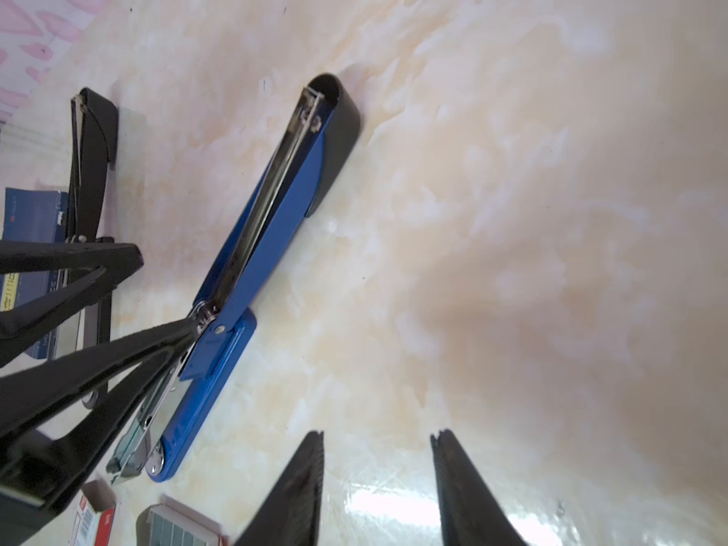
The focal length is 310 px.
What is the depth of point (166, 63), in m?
0.279
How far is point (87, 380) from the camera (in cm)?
10.5
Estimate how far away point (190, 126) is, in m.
0.253
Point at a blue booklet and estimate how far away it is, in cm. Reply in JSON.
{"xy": [35, 209], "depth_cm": 38.0}
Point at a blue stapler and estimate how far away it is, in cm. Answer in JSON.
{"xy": [323, 128], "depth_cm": 15.1}
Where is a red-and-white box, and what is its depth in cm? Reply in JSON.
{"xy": [95, 508], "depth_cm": 25.7}
